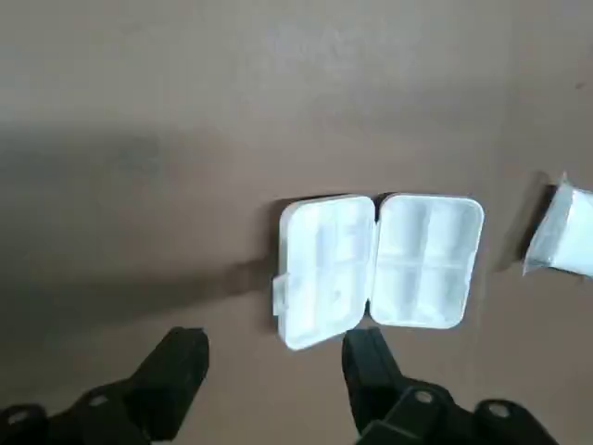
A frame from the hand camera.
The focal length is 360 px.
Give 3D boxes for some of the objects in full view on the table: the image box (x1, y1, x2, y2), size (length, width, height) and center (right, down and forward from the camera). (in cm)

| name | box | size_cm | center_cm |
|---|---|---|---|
| white plastic pill box | [273, 195, 484, 350] | [15.3, 11.0, 3.2] | [5.8, 3.4, 27.4] |

